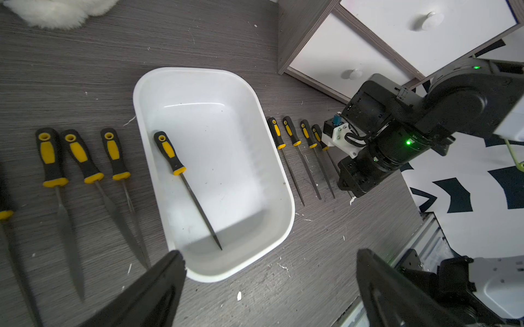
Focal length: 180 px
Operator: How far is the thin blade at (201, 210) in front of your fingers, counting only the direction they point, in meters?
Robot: Still 0.132 m.
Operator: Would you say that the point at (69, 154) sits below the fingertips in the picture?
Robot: No.
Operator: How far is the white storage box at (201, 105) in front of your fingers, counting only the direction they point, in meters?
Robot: Still 0.246 m.
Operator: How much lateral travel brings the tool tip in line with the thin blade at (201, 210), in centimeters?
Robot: Maybe 9.1 cm to the left.
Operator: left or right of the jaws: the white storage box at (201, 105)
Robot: Left.
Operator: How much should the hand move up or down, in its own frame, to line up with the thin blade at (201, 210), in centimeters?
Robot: Go 8.7 cm down.
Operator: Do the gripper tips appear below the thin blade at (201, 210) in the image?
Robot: Yes.
